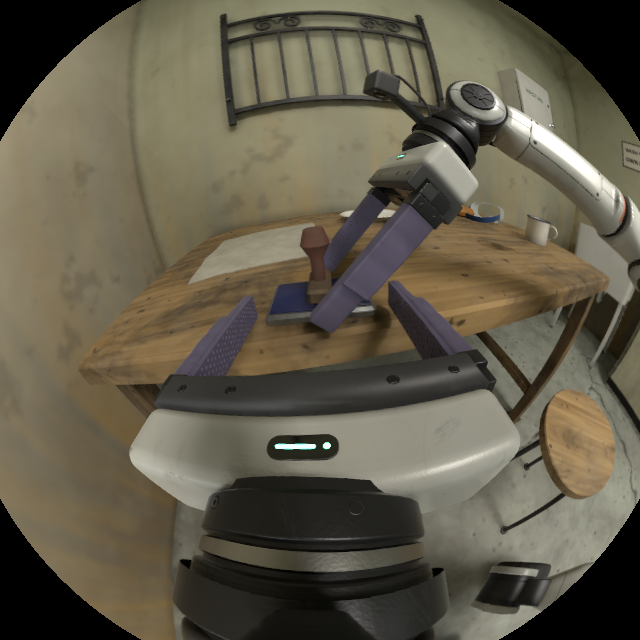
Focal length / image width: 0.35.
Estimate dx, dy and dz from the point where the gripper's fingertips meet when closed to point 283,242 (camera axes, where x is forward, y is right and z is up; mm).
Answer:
(292, -88, 165)

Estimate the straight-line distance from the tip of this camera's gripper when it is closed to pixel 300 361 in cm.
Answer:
6.4

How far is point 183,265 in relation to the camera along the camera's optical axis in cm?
50.5

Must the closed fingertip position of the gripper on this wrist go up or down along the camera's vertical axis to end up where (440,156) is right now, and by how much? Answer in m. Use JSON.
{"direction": "up", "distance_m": 0.091}

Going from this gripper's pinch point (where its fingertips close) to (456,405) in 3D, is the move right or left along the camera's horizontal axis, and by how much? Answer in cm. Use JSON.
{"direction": "right", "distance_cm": 4.0}

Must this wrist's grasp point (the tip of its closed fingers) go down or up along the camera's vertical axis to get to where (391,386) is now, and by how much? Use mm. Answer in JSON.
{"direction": "down", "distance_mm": 41}

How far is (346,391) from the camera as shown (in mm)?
69

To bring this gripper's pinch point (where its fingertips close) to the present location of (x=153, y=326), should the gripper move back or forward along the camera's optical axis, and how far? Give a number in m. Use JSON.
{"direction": "forward", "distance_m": 0.049}

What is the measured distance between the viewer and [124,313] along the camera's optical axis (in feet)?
1.045

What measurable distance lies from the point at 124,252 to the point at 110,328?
22.36 inches

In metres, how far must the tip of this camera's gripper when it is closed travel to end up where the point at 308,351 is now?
0.051

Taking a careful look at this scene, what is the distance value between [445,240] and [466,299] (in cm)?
27.0

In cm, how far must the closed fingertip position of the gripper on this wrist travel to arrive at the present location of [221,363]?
11.0

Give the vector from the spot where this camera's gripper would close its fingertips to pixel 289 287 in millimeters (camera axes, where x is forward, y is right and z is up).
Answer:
(50, -37, 19)

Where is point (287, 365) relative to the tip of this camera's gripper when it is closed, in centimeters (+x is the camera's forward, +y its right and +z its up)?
(1.0, -3.3, -6.5)

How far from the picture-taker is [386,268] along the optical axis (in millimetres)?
150

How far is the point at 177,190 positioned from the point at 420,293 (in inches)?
40.03

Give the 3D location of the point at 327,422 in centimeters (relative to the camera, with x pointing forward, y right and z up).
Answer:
(5.8, 0.2, -2.9)

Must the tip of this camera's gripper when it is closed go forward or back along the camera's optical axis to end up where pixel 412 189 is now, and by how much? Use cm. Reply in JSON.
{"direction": "back", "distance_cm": 8.4}

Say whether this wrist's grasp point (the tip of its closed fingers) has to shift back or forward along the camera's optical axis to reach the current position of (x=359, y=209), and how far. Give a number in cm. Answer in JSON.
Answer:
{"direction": "forward", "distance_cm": 2.7}
